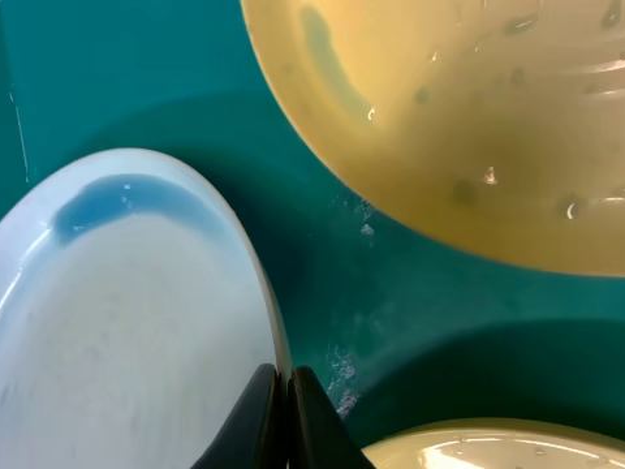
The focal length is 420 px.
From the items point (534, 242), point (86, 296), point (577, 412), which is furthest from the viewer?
point (86, 296)

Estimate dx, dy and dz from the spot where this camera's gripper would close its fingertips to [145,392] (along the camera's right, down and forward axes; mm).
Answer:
(-50, 19, 45)

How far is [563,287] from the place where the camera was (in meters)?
0.133

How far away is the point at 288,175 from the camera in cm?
15.6

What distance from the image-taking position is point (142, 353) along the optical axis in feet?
0.470

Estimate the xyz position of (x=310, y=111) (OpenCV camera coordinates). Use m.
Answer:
(-0.001, -0.038, 0.132)

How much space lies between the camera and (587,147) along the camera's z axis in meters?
0.116

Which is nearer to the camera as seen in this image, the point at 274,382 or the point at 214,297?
the point at 274,382

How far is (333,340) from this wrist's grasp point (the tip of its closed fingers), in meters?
0.069

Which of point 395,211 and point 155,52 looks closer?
point 395,211

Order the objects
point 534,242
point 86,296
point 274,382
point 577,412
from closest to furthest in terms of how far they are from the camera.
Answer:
point 274,382
point 534,242
point 577,412
point 86,296

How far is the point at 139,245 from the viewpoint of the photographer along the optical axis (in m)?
0.154

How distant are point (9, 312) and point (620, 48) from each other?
0.226 m

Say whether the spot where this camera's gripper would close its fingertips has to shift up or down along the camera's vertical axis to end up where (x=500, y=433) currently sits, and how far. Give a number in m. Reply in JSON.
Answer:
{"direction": "down", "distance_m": 0.028}

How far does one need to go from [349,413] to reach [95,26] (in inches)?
7.61

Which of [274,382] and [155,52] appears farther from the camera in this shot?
[155,52]

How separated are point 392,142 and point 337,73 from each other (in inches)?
1.11

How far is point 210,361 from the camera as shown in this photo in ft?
0.427

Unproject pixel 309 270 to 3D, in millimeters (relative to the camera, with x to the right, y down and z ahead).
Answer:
(-2, 13, 160)

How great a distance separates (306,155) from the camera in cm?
15.2

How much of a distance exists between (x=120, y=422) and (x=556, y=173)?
156 mm

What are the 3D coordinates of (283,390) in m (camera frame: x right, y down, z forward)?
(-0.006, 0.032, 0.087)

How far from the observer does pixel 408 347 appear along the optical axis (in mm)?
152

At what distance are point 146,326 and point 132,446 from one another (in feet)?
0.128

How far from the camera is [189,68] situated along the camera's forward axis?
0.537 ft

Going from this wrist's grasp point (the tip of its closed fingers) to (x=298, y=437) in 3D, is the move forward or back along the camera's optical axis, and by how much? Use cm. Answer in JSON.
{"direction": "back", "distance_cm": 2.9}

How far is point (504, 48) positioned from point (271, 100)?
0.249 feet
